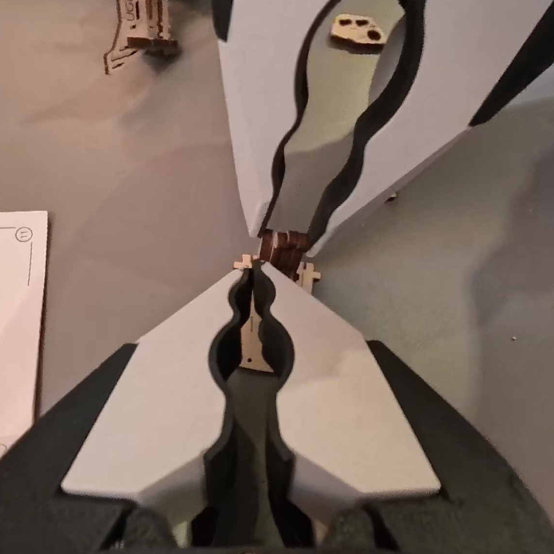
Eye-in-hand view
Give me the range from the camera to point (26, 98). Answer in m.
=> 0.178 meters
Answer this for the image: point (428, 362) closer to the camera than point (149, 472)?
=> no
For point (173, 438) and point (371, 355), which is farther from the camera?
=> point (371, 355)
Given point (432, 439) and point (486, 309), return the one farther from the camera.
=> point (486, 309)
